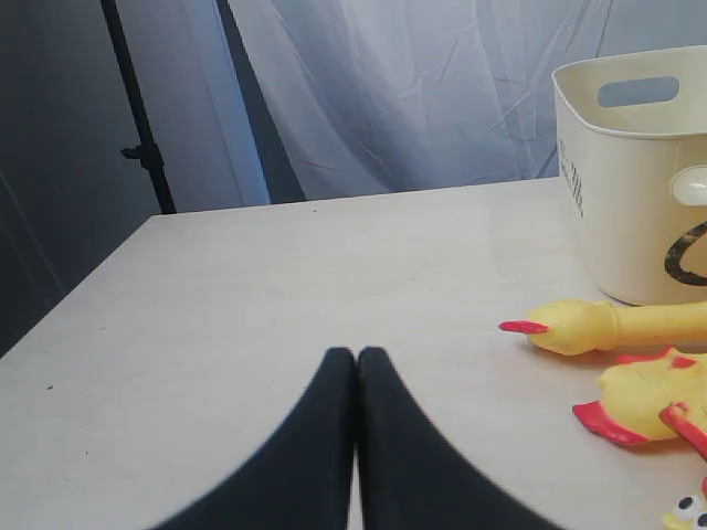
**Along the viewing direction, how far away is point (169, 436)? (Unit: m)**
From the viewpoint of this photo, point (169, 436) is 0.393 metres away.

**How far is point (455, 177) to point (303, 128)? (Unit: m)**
Point (303, 128) lies at a distance from point (455, 177) of about 0.289 metres.

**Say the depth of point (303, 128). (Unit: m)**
Measured from the camera, point (303, 128) is 0.980 metres away.

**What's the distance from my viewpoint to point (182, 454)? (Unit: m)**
The image puts point (182, 454) at a depth of 0.376 metres.

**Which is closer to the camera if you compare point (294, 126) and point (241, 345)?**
Between point (241, 345) and point (294, 126), the nearer to the camera turns out to be point (241, 345).

